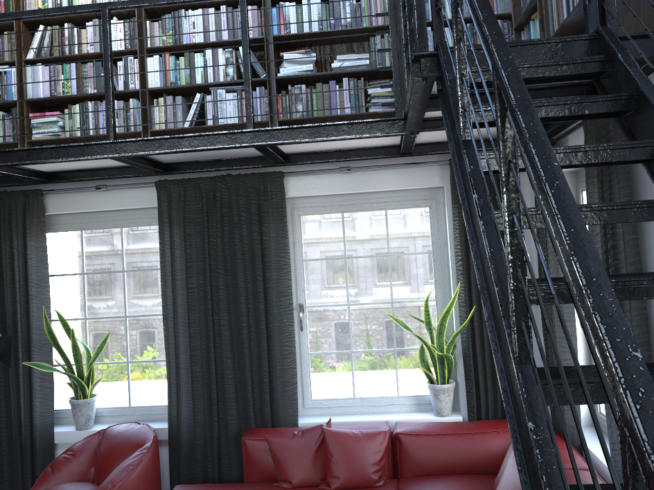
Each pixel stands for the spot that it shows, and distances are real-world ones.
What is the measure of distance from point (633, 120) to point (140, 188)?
3.50m

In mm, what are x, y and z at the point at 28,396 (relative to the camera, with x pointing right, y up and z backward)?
(-2145, -1089, -4458)

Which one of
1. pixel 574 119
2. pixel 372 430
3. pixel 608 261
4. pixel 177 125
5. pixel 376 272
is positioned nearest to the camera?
pixel 574 119

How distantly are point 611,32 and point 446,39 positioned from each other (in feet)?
1.91

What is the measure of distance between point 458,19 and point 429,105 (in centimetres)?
114

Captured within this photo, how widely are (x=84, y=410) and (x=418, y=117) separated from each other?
324cm

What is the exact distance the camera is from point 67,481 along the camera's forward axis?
4.02 meters

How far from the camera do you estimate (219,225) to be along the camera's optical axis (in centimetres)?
434

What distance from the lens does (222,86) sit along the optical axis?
14.0 feet

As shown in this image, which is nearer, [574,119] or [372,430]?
[574,119]

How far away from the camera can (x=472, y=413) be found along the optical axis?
420cm

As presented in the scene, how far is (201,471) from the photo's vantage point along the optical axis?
4348 millimetres

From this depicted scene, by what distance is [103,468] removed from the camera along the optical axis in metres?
3.99

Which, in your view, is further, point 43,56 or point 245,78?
point 43,56

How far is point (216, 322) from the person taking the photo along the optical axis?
14.4 feet

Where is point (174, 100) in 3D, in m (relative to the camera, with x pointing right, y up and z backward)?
(-1.07, 1.02, -4.28)

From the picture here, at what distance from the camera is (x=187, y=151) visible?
3557 mm

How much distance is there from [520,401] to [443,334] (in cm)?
297

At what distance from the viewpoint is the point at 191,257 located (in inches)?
172

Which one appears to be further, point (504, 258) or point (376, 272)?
point (376, 272)

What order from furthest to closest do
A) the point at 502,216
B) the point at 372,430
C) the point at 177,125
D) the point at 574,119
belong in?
the point at 177,125 > the point at 372,430 > the point at 574,119 > the point at 502,216

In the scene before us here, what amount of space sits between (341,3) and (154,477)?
3.32 meters

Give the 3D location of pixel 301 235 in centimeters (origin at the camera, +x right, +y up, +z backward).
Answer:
(-19, 7, -453)
